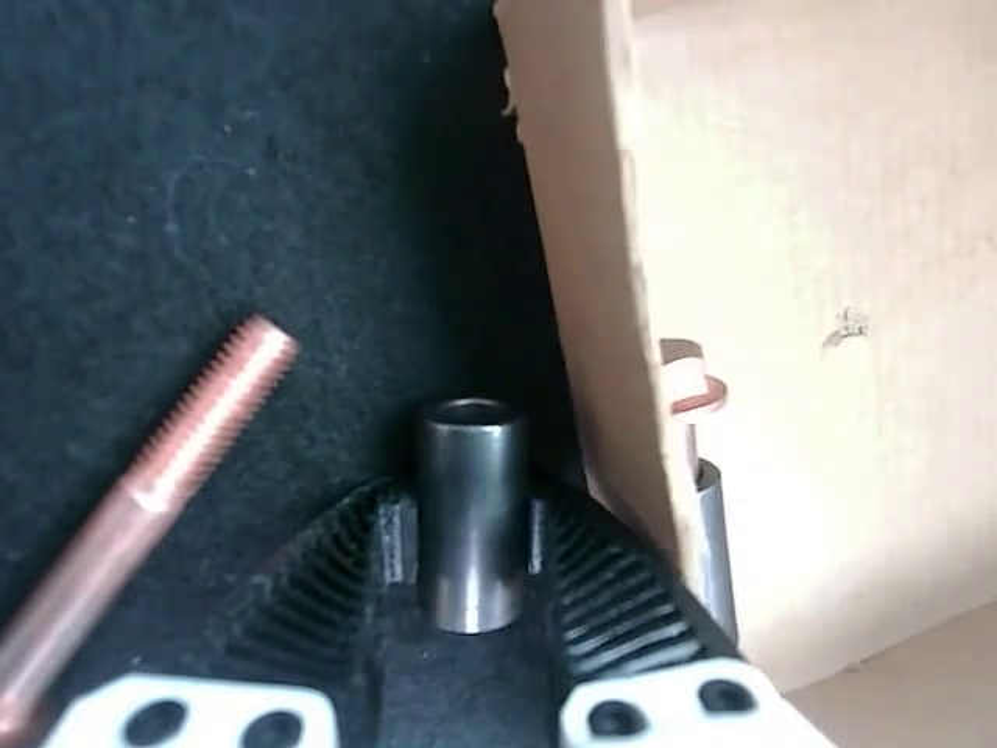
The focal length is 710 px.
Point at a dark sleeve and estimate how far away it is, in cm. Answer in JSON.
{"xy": [469, 469], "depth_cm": 11.3}
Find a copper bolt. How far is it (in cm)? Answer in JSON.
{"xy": [158, 469], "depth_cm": 11.2}
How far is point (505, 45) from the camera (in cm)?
11.8
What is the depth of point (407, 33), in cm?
11.5
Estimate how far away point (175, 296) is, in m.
0.113
